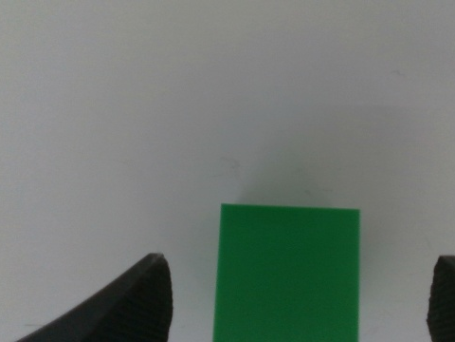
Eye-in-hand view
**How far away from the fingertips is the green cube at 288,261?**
0.024 m.

